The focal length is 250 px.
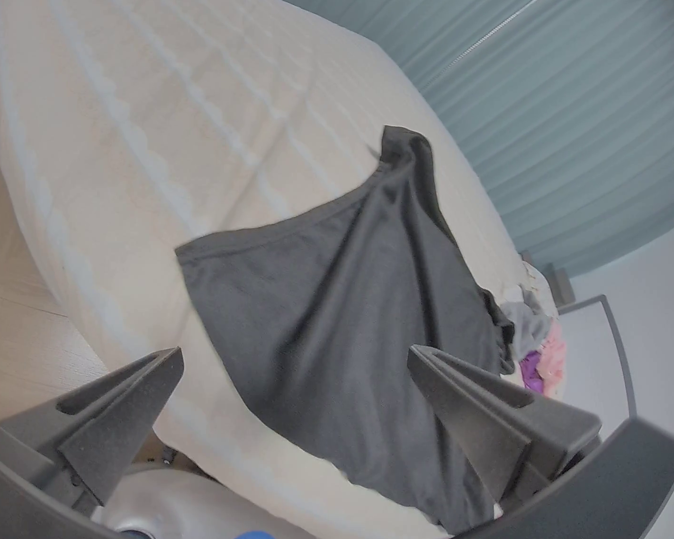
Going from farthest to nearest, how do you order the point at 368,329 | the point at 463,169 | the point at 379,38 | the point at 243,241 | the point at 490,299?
the point at 379,38 → the point at 463,169 → the point at 490,299 → the point at 368,329 → the point at 243,241

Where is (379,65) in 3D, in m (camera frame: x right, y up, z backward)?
(0.179, 0.715, -0.697)

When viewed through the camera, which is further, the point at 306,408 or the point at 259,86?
the point at 259,86

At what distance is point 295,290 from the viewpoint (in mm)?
168

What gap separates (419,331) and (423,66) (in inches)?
64.07

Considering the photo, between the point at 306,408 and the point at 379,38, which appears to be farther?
the point at 379,38

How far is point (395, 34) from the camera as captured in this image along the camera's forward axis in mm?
1094

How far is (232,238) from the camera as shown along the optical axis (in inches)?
5.61

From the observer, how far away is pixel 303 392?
5.98 inches

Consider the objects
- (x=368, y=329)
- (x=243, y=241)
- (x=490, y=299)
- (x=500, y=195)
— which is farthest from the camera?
(x=500, y=195)

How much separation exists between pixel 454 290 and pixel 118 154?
42.9cm

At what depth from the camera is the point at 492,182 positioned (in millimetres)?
1424

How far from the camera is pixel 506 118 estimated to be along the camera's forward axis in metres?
1.157

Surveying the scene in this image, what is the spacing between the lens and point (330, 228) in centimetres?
21.0

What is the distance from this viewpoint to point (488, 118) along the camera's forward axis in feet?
3.957

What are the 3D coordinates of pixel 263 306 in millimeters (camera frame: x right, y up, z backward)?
(-45, -23, -147)

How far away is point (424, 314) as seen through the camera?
282 mm

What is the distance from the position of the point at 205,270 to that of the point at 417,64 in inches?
67.78

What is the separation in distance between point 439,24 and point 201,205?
1.735 meters

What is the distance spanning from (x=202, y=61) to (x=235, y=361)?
276 mm

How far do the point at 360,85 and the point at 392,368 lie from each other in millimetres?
523

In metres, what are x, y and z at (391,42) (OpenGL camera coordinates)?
(0.404, 1.371, -1.136)

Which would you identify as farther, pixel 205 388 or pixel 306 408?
pixel 306 408
